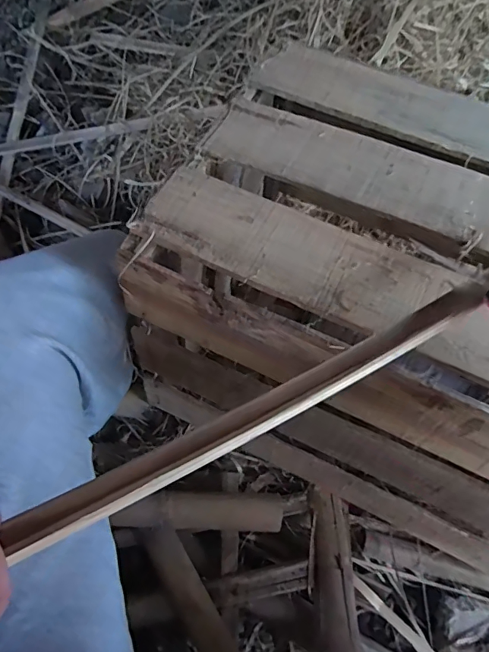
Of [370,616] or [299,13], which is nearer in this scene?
[370,616]

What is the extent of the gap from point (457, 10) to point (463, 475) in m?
0.84

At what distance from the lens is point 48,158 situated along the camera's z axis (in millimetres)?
938

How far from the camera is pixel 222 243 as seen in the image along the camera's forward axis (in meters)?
0.41

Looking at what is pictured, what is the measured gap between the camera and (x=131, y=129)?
3.111 ft

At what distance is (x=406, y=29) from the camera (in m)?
0.88

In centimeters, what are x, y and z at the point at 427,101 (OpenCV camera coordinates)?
(18.8, -23.2, 52.8)

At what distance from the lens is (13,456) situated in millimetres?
288

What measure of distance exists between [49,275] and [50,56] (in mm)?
947

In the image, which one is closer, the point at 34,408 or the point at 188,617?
the point at 34,408

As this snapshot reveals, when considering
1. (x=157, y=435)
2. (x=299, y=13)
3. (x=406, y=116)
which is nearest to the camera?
(x=406, y=116)

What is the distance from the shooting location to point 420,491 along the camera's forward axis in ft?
1.69

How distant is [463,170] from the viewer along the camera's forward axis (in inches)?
18.89

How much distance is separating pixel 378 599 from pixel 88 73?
115.2 centimetres

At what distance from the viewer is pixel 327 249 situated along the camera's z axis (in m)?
0.42

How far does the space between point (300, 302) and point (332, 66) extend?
318mm

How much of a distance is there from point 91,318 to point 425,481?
370mm

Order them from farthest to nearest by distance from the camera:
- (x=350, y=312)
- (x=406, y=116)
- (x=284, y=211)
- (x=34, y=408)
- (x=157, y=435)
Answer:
(x=157, y=435) > (x=406, y=116) > (x=284, y=211) > (x=350, y=312) > (x=34, y=408)

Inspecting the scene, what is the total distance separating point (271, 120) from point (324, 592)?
1.820ft

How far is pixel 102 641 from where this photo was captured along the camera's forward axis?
0.35 meters

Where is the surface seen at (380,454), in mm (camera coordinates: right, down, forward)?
(137, 132, 487)

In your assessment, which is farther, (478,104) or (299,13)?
(299,13)

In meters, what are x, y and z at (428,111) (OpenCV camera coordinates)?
(0.186, -0.218, 0.520)
